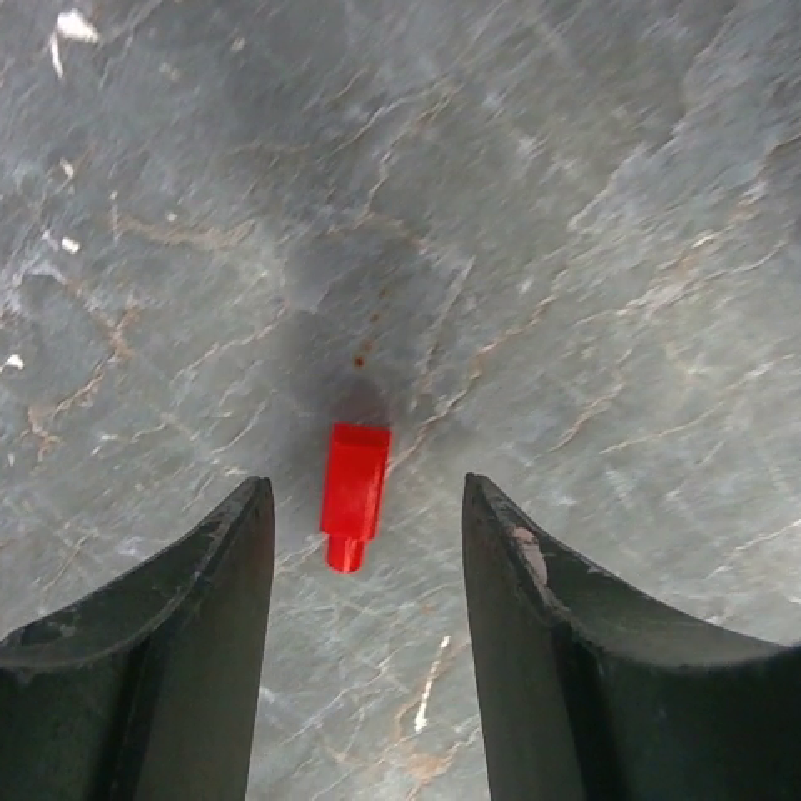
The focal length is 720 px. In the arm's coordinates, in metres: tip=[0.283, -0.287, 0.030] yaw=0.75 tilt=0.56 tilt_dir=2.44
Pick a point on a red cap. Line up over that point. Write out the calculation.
Red cap: at (357, 459)
Where the gripper would land: (370, 473)
Offset right in the picture ≈ -0.003 m
Offset up in the picture ≈ 0.003 m
Picture right, in the arm's axes = (cos(yaw), sin(yaw)) = (cos(0.75), sin(0.75)) = (0.732, 0.682)
Picture up, in the arm's axes = (-sin(yaw), cos(yaw)) = (-0.682, 0.732)
Move = offset right * picture right + offset up * picture up = -0.003 * (0.732, 0.682) + 0.003 * (-0.682, 0.732) = (-0.004, 0.000) m
New position = tip + move = (0.283, -0.287) + (-0.004, 0.000) = (0.279, -0.287) m
Length of the move = sqrt((-0.004)^2 + 0.000^2) = 0.004 m
Lined up to begin with (within 0.02 m)? 0.004 < 0.02, so yes
